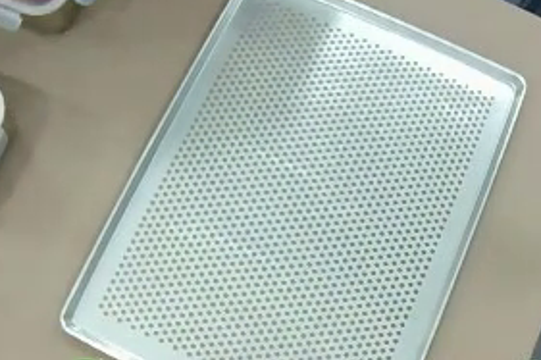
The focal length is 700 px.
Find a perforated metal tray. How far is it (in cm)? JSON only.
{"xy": [276, 258], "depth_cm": 62.0}
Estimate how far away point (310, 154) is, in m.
0.647
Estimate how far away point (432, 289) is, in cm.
61.8
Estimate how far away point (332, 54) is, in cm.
67.7
